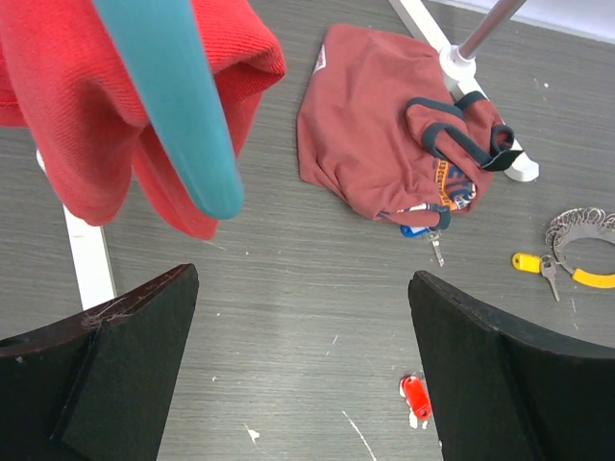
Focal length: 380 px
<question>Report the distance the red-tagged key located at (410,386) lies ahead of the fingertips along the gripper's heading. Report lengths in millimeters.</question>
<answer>Approx. 50 millimeters.</answer>
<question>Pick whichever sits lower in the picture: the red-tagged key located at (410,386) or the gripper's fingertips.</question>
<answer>The red-tagged key located at (410,386).</answer>
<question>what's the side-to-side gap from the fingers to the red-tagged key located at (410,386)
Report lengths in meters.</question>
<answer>Right: 0.116 meters.</answer>
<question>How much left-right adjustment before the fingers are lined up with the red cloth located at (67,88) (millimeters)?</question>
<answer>Left: 39 millimeters.</answer>
